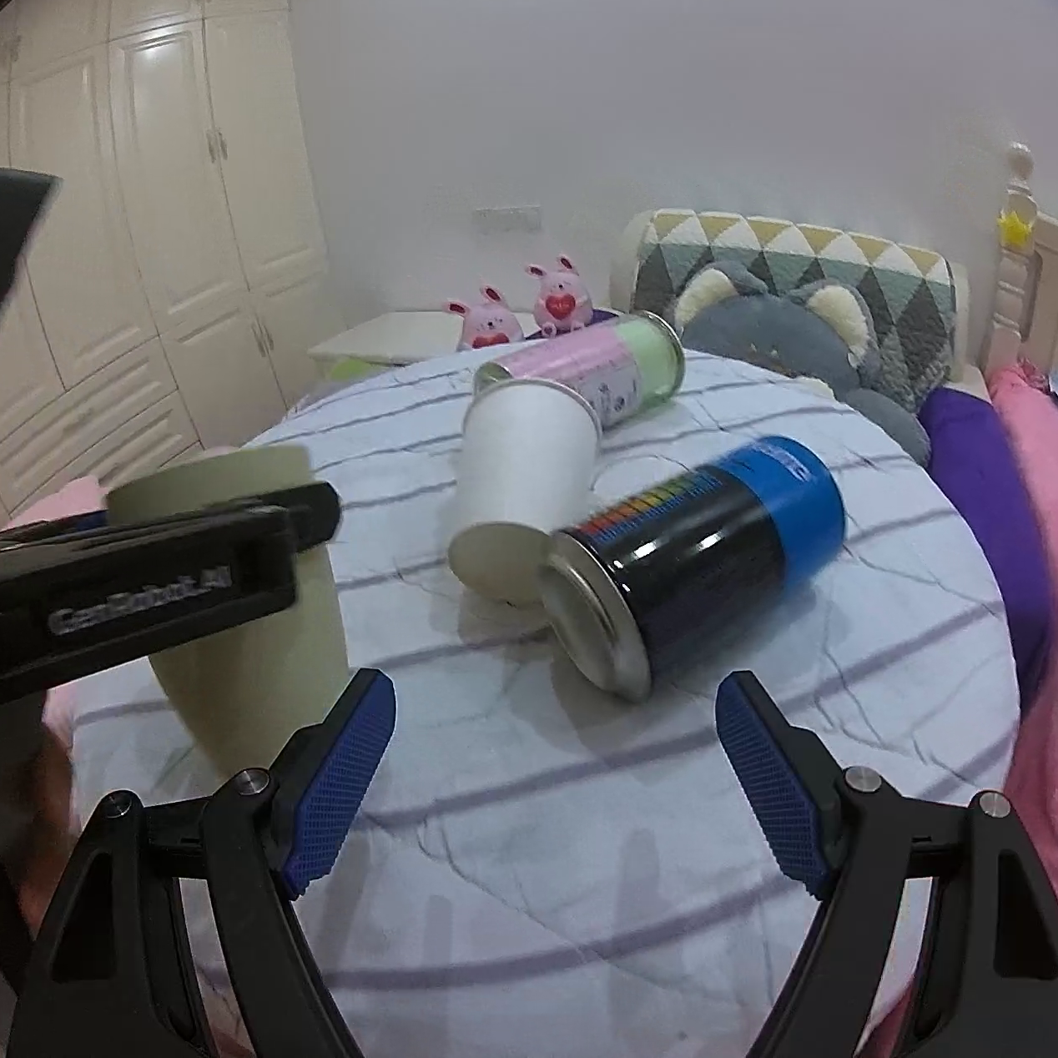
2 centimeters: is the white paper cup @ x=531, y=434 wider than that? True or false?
true

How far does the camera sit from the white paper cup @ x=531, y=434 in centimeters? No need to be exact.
about 22 centimeters

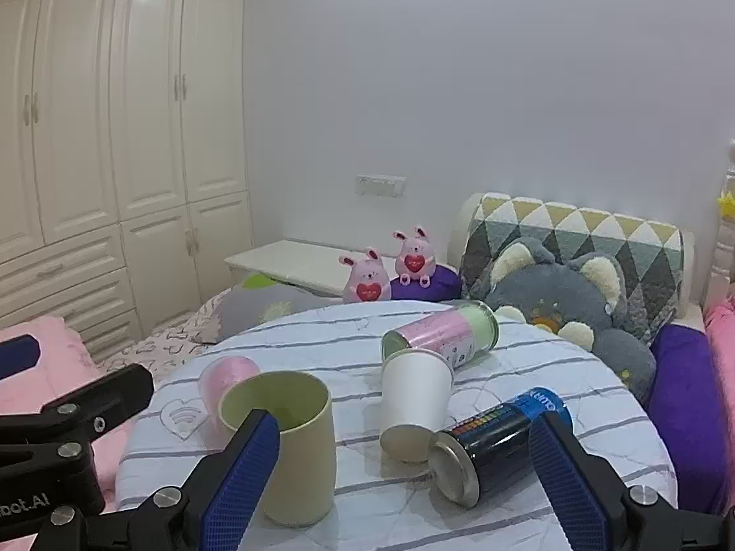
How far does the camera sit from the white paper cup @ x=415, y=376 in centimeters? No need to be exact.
about 35 centimeters

